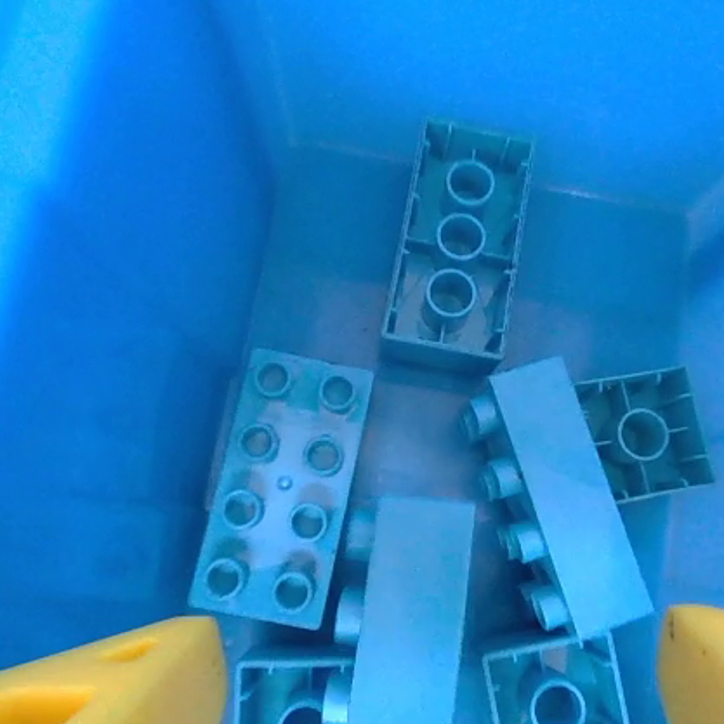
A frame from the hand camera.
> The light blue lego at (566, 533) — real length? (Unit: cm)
6 cm
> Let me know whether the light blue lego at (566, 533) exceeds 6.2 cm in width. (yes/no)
no
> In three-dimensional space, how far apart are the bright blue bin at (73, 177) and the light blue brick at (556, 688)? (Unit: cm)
14 cm
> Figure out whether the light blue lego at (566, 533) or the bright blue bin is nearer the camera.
the bright blue bin
